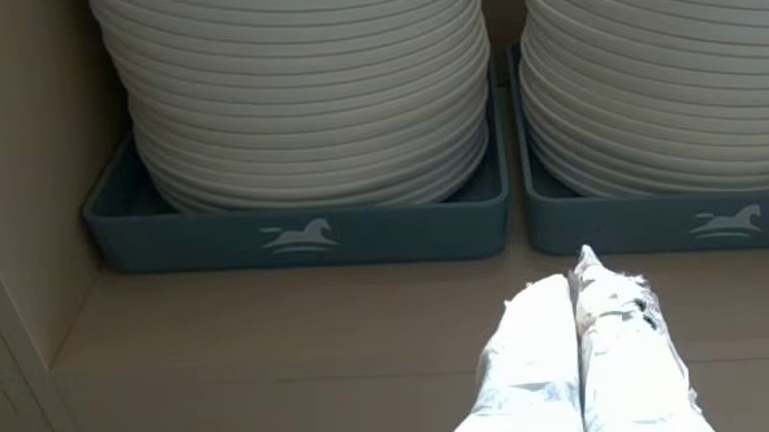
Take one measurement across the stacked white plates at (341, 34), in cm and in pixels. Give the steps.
True size ~ 22.1 cm
Edges: (105, 41), (486, 31)
Size in pixels = sqrt((486 - 105)**2 + (41 - 31)**2) = 381 px
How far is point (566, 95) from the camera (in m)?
0.514
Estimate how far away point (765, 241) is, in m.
0.520
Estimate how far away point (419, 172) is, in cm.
51.5
